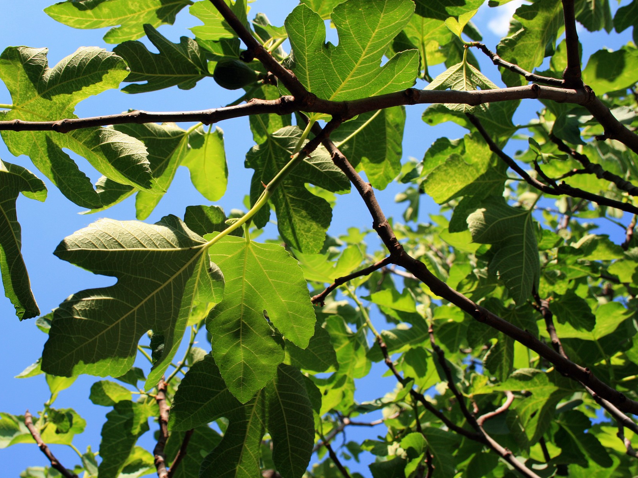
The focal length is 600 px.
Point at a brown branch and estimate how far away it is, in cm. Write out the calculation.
Pixel: (516, 67)
Endpoints: (467, 44), (564, 84)
Apparent span = √((564 - 467)² + (84 - 44)²) = 105 px
Physical span ≈ 9.5 cm
Distance from the camera = focal length × physical span / apparent span = 600 × 9.5 / 105 = 54.3 cm
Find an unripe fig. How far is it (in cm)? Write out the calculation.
Pixel: (234, 74)
Endpoints: (213, 72), (258, 76)
Apparent span = √((258 - 213)² + (76 - 72)²) = 45 px
Physical span ≈ 3.9 cm
Distance from the camera = focal length × physical span / apparent span = 600 × 3.9 / 45 = 52.0 cm
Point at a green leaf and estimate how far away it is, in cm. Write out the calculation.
Pixel: (133, 299)
Endpoints: (55, 373), (189, 230)
Apparent span = √((189 - 55)² + (373 - 230)²) = 196 px
Physical span ≈ 15.2 cm
Distance from the camera = focal length × physical span / apparent span = 600 × 15.2 / 196 = 46.5 cm
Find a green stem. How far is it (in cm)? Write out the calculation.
Pixel: (269, 187)
Endpoints: (210, 245), (315, 121)
Apparent span = √((315 - 210)² + (245 - 121)²) = 162 px
Physical span ≈ 13.2 cm
Distance from the camera = focal length × physical span / apparent span = 600 × 13.2 / 162 = 48.9 cm
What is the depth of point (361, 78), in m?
0.431
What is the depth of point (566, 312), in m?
0.736
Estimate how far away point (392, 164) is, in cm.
71.0
